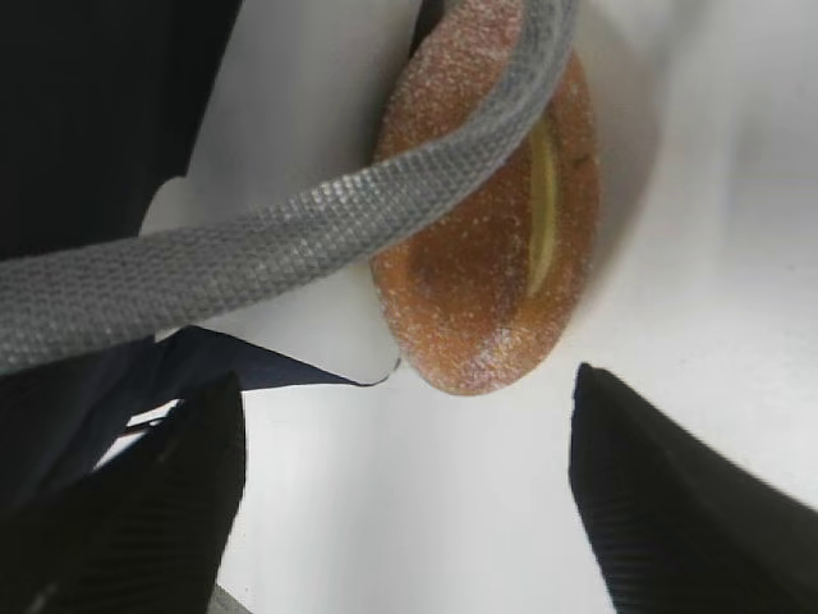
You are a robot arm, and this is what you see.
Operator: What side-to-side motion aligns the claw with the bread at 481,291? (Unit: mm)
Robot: Right 20 mm.
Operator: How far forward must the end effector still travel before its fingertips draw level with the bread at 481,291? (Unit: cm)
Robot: Approx. 4.4 cm.
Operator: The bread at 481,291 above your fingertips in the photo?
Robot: Yes.
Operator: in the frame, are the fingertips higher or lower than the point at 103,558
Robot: Higher.
